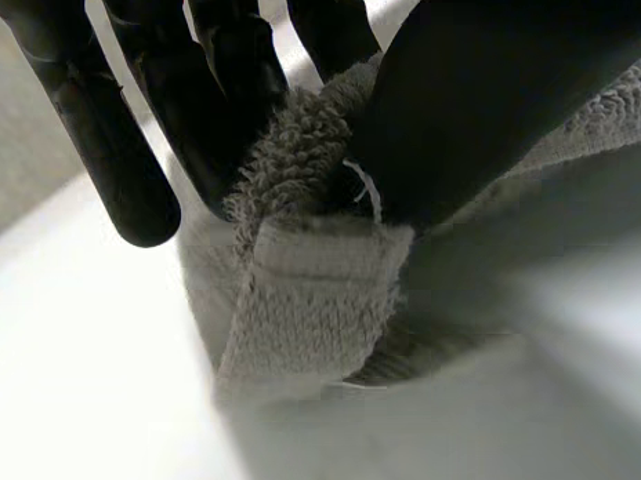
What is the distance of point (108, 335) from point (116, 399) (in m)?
0.06

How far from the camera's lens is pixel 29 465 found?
222 mm

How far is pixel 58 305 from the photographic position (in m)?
0.34

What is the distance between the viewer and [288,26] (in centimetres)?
61.0

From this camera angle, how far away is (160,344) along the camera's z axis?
238mm

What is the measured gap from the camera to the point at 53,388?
260mm

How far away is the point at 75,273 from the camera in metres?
0.37

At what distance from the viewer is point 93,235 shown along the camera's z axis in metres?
0.41

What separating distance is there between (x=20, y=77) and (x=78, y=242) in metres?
0.26

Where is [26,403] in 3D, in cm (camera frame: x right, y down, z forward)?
(-14.6, 8.2, 26.5)

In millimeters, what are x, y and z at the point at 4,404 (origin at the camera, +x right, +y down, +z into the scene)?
(-165, 86, 277)

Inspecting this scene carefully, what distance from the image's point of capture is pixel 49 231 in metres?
0.50

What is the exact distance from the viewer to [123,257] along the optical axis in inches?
13.41

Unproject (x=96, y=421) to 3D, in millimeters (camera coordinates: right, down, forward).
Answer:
(-92, 75, 220)
